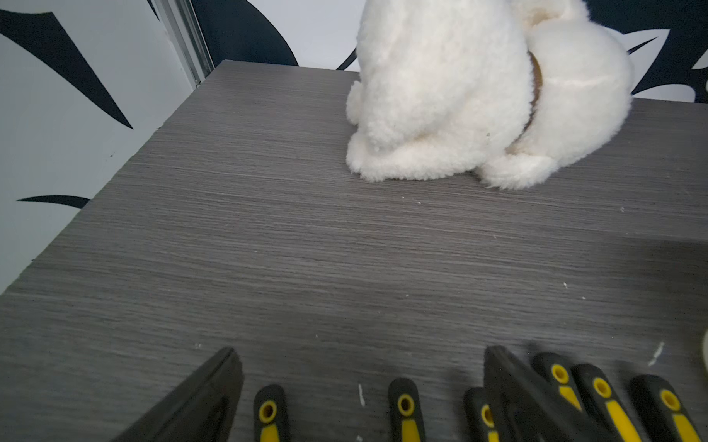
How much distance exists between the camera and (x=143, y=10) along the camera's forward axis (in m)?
0.324

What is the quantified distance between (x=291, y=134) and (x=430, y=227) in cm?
17.6

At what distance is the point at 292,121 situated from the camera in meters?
0.298

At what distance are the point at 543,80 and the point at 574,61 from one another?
0.070 feet

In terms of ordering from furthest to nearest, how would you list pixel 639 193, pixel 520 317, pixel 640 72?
pixel 640 72 → pixel 639 193 → pixel 520 317

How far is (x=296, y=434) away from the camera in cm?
13.2

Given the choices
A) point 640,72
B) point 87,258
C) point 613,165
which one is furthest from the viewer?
point 640,72

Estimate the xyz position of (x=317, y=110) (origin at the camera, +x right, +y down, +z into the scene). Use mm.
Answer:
(-43, -125, 311)

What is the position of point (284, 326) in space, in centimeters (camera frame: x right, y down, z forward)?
(-4.3, 6.1, 16.2)

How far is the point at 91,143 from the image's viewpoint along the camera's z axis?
0.910ft

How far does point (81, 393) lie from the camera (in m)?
0.141

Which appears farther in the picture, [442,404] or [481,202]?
[481,202]

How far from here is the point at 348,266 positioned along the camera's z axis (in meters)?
0.187

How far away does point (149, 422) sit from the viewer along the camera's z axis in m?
0.063

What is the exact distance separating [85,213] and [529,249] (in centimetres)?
35.8

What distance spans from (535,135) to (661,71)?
1.182 ft

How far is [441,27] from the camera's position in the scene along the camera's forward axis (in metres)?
0.134

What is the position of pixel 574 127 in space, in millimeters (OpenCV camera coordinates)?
(164, -65, 189)

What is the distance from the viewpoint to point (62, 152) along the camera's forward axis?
0.254m

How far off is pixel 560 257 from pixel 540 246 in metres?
0.015

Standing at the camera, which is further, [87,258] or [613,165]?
[613,165]

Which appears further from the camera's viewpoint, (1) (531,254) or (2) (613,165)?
(2) (613,165)

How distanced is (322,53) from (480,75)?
0.994 ft
